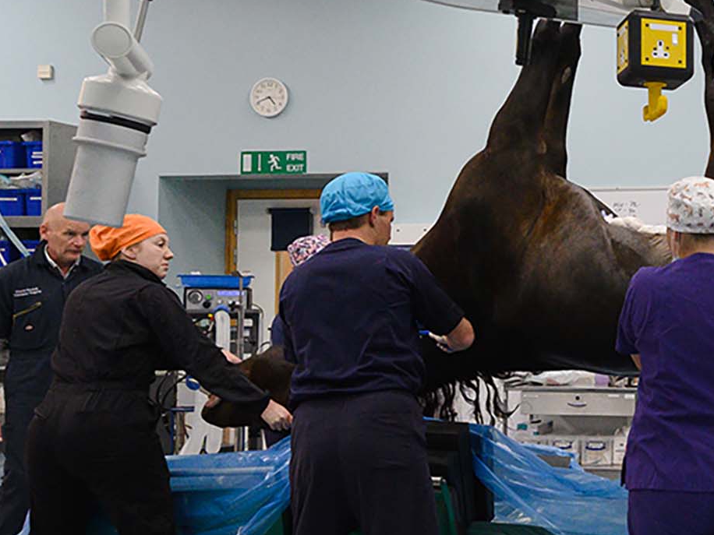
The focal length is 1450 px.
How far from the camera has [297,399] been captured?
371 cm

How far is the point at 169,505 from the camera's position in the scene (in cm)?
422

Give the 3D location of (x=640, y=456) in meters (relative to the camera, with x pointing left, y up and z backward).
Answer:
(-0.65, -0.44, -3.36)

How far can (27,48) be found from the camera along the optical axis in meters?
9.28

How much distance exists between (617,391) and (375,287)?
14.5 ft

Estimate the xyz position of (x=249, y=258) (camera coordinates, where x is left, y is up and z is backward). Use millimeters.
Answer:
(729, 58, -9784)

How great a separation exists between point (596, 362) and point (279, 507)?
3.26 feet

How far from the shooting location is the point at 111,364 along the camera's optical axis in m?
4.19

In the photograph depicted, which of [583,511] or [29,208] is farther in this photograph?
[29,208]

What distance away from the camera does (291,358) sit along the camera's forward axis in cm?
385

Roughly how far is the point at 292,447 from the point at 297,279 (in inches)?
17.0

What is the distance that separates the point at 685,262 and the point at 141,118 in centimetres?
135

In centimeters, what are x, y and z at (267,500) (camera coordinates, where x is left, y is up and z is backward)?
(26, -68, -422)

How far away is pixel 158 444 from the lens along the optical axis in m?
4.33

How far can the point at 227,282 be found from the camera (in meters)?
7.68

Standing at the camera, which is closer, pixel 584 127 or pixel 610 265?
pixel 610 265

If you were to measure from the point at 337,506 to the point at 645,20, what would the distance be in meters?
1.38

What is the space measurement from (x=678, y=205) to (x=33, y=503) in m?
2.07

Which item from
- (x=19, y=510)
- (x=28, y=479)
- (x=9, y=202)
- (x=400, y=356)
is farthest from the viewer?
(x=9, y=202)

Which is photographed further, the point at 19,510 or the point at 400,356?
the point at 19,510

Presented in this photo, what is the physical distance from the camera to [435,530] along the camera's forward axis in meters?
3.60

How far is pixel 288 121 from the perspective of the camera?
9083mm

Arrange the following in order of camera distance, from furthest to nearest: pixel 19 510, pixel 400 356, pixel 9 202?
1. pixel 9 202
2. pixel 19 510
3. pixel 400 356
